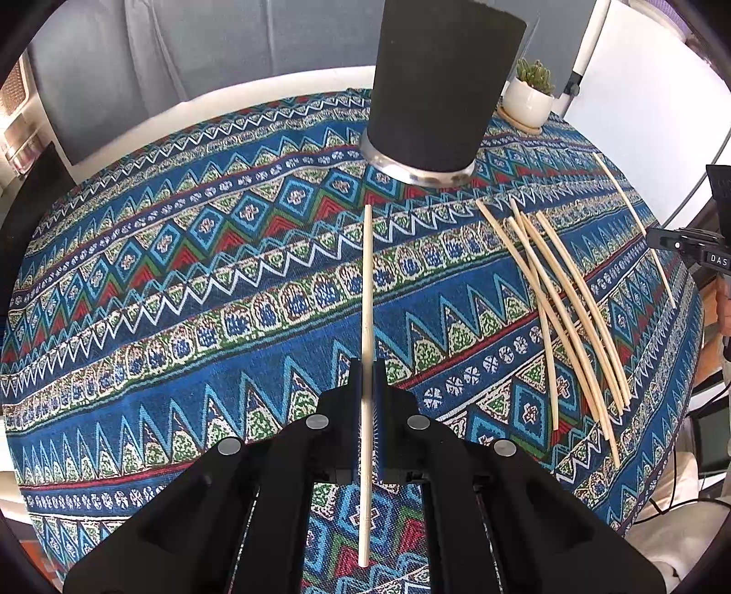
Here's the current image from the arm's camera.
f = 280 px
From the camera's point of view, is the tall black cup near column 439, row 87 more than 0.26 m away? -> No
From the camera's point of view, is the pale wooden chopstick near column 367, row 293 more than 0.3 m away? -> No
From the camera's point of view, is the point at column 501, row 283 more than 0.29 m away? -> No
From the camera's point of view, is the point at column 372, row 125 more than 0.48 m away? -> No
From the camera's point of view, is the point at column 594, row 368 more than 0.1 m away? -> Yes
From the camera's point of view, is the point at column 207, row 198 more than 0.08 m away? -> Yes
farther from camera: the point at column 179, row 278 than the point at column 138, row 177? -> No
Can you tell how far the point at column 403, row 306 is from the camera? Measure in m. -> 0.166
